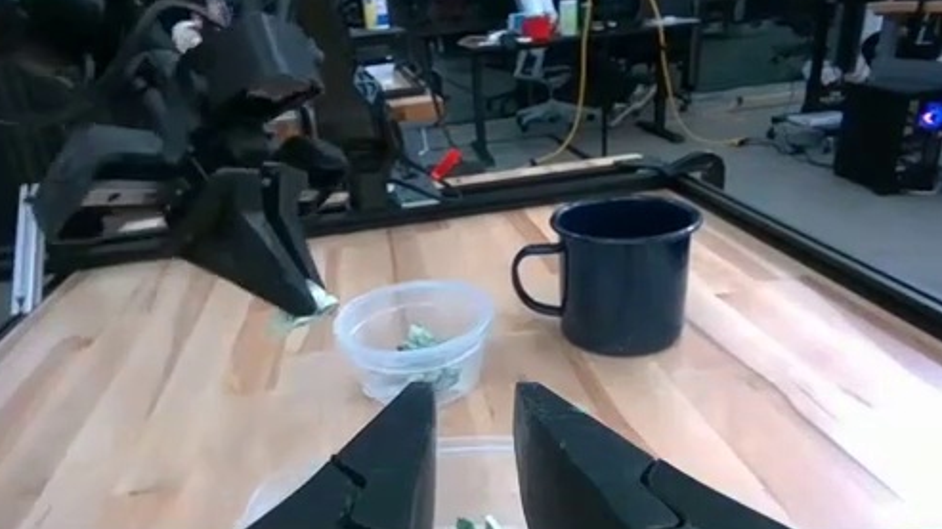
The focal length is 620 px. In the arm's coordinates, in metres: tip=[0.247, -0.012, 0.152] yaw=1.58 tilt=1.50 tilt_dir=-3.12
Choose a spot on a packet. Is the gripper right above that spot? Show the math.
Packet: at (321, 302)
Spot straight below the gripper: below the picture
Error right in the picture ≈ -0.074 m
Error up in the picture ≈ 0.195 m
Picture right, in the arm's axes = (cos(yaw), sin(yaw)) = (cos(1.58), sin(1.58)) = (-0.009, 1.000)
Picture up, in the arm's axes = (-sin(yaw), cos(yaw)) = (-1.000, -0.009)
Move = error right × picture right + error up × picture up = -0.074 × (-0.009, 1.000) + 0.195 × (-1.000, -0.009) = (-0.194, -0.076) m
New position = tip + move = (0.247, -0.012) + (-0.194, -0.076) = (0.053, -0.088) m
Distance to move = √((-0.194)² + (-0.076)²) = 0.208 m
Lined up (within 0.02 m)? 0.208 ≥ 0.02, so no
